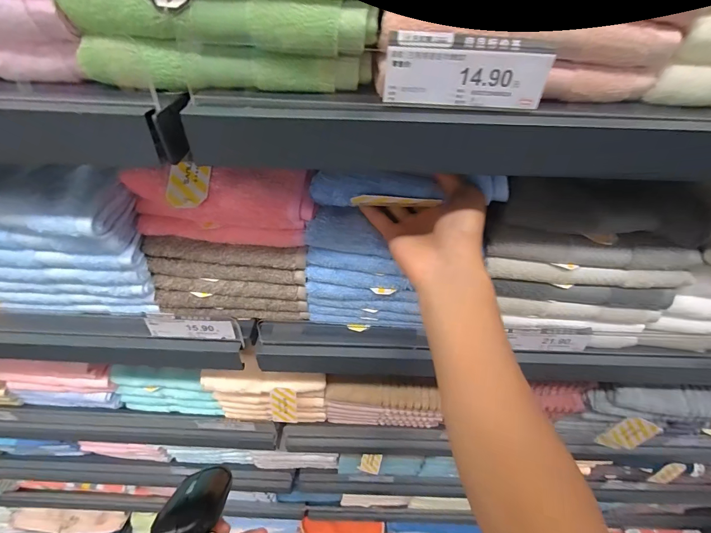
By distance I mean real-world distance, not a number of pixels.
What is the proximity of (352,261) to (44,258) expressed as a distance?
1.077 feet

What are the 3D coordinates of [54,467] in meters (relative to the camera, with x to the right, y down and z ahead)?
(-0.722, 0.482, 0.825)

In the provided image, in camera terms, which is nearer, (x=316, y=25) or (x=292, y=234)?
(x=316, y=25)

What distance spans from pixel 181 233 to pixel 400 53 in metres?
0.289

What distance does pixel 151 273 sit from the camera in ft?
1.305

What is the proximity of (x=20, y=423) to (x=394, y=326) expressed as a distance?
2.237ft

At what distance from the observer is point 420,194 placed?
32.4cm

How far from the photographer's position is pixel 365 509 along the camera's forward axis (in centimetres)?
98.6

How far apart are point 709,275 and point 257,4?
1.535 feet

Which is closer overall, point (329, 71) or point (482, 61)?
point (482, 61)

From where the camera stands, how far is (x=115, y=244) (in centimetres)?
34.9

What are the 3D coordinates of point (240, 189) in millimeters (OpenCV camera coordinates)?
(-116, -77, 345)

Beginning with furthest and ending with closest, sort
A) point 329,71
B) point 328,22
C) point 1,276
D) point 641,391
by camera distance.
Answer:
1. point 641,391
2. point 1,276
3. point 329,71
4. point 328,22

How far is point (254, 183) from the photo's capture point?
1.144ft

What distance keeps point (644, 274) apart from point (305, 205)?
351mm

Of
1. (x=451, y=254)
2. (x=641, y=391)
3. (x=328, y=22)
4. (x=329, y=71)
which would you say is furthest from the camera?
(x=641, y=391)

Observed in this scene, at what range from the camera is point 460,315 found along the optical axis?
27.2 centimetres

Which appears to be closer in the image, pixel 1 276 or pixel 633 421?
pixel 1 276

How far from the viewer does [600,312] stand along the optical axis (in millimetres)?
383

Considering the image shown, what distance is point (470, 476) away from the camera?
27.6 cm

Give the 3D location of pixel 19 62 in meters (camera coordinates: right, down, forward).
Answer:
(-0.233, -0.141, 0.238)

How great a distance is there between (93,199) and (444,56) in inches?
12.90

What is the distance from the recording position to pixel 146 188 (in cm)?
35.0
